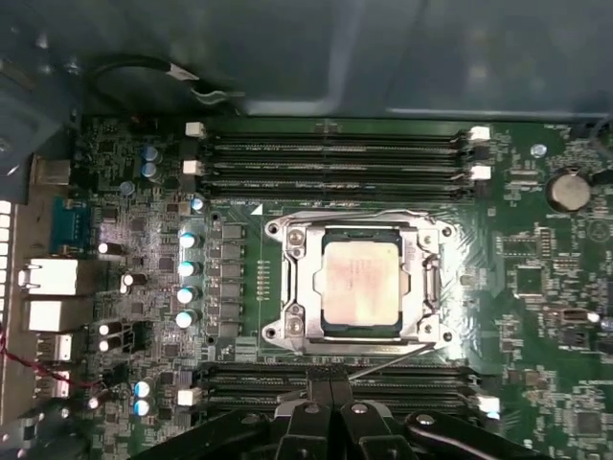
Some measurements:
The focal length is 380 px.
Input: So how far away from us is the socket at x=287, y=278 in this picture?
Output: 0.201m
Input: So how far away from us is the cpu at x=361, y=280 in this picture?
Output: 0.196m
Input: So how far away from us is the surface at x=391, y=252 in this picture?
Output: 0.197m
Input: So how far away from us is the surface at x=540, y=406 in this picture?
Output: 0.199m
